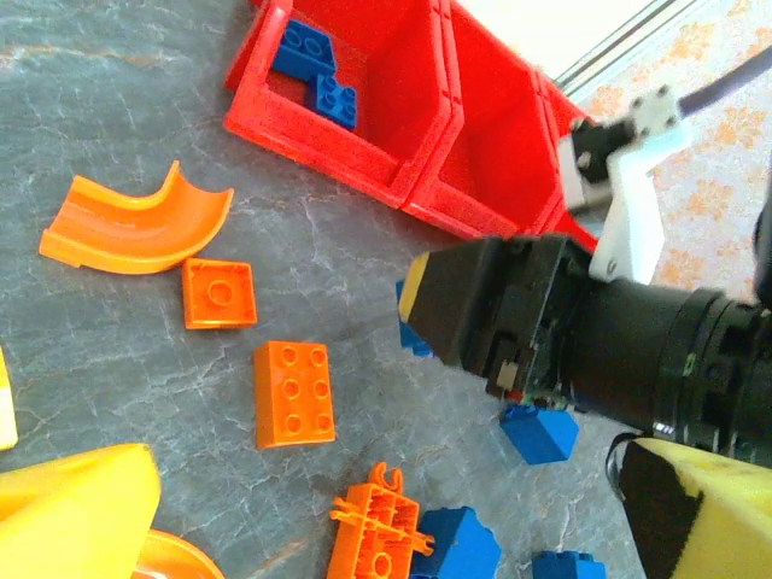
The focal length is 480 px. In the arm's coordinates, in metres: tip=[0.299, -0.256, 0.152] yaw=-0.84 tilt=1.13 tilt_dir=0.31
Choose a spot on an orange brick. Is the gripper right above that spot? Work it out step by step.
Orange brick: pixel (293, 392)
Where the gripper would land: (163, 514)
Error right in the image ≈ 0.042 m
Error up in the image ≈ 0.053 m
Image right, in the arm's axes = (cos(yaw), sin(yaw)) = (cos(-0.84), sin(-0.84)) = (0.667, -0.745)
Image up, in the arm's axes = (-sin(yaw), cos(yaw)) = (0.745, 0.667)
Move = error right × image right + error up × image up = 0.042 × (0.667, -0.745) + 0.053 × (0.745, 0.667) = (0.067, 0.004) m
Goal = tip + move = (0.299, -0.256) + (0.067, 0.004) = (0.366, -0.252) m
Distance to move = √(0.067² + 0.004²) = 0.067 m
Lined up (within 0.02 m)? 0.067 ≥ 0.02, so no
